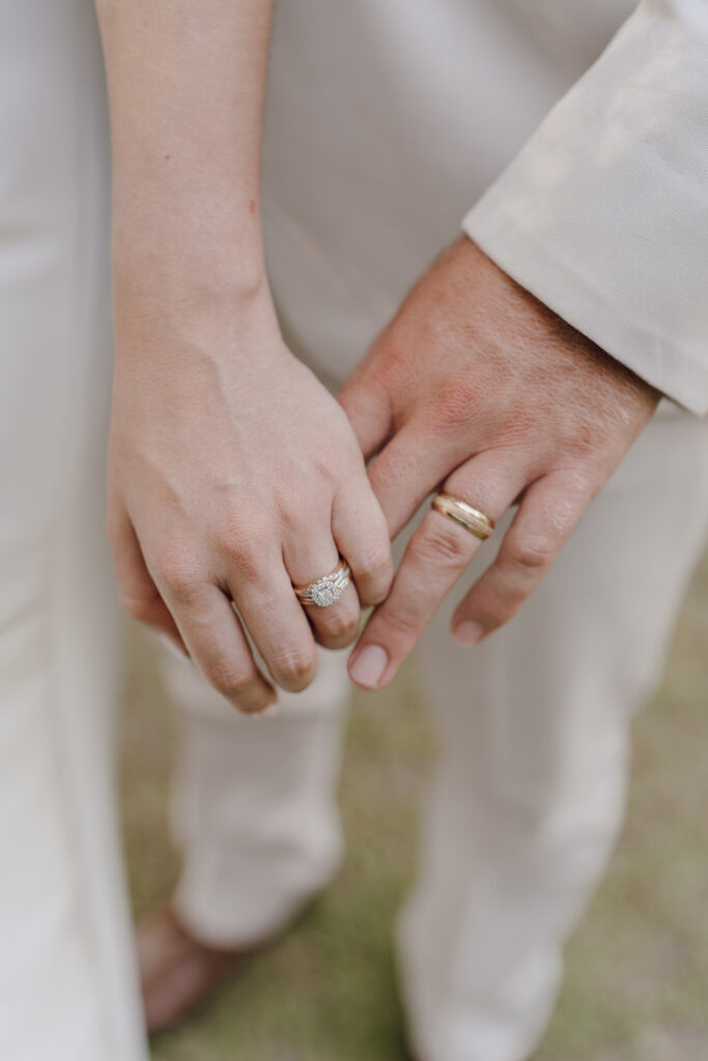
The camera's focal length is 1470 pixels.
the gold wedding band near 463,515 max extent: 2.3 cm
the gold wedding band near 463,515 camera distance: 50.1 cm
